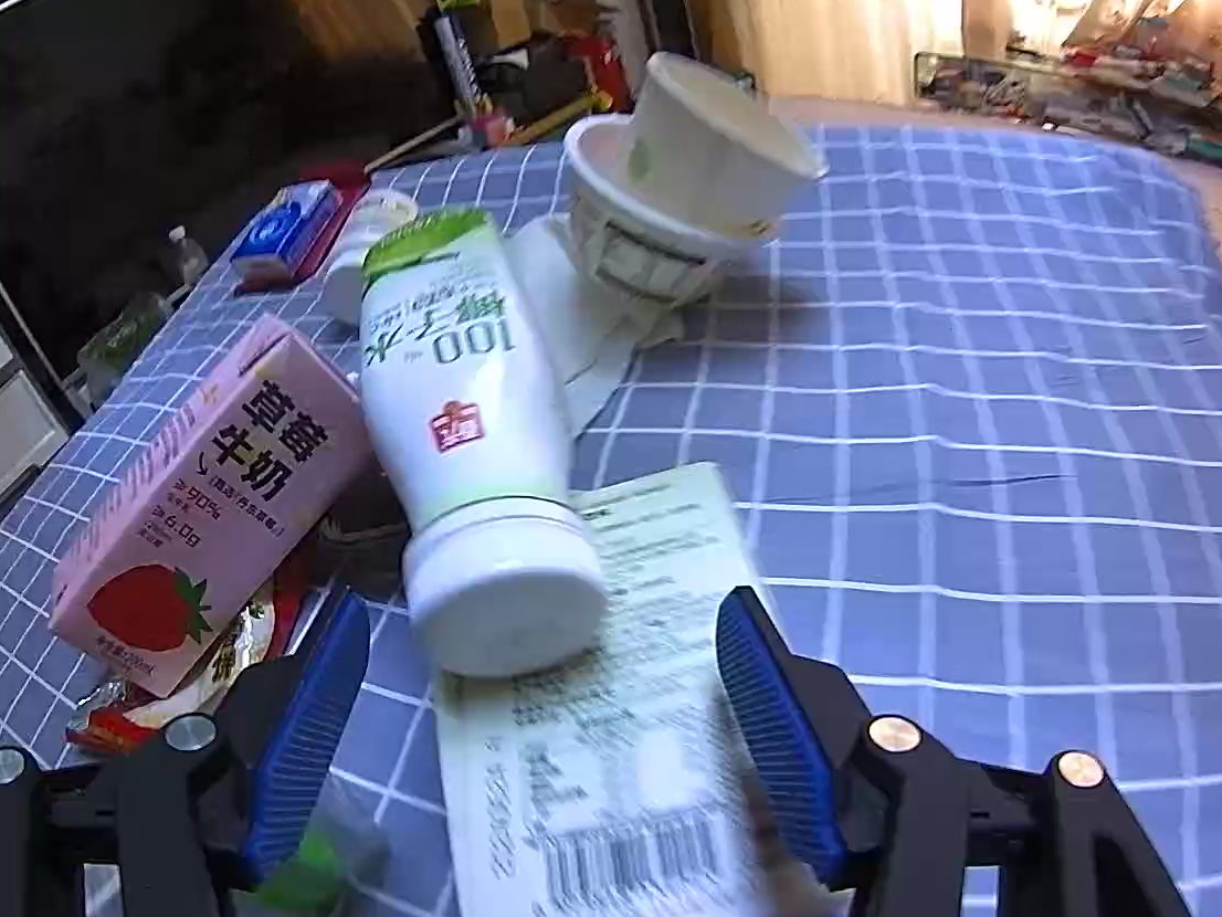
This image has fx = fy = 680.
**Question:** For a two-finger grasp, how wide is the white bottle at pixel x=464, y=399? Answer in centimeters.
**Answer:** 4.4 cm.

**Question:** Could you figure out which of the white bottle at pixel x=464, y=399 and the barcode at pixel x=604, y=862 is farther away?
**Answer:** The white bottle.

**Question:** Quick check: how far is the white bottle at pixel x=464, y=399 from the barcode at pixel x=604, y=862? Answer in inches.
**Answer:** 4.0 in.

